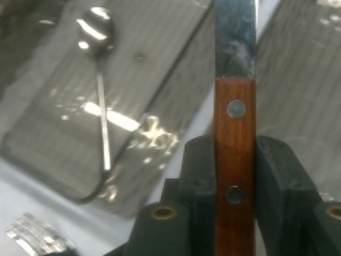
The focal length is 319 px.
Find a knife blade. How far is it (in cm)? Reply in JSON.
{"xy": [234, 13], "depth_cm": 9.2}
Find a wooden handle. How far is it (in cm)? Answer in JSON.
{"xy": [233, 154], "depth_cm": 9.1}
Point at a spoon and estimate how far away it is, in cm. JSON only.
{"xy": [95, 33], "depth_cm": 28.7}
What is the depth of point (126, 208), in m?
0.242
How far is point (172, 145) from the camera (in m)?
0.247
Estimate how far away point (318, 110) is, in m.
0.250
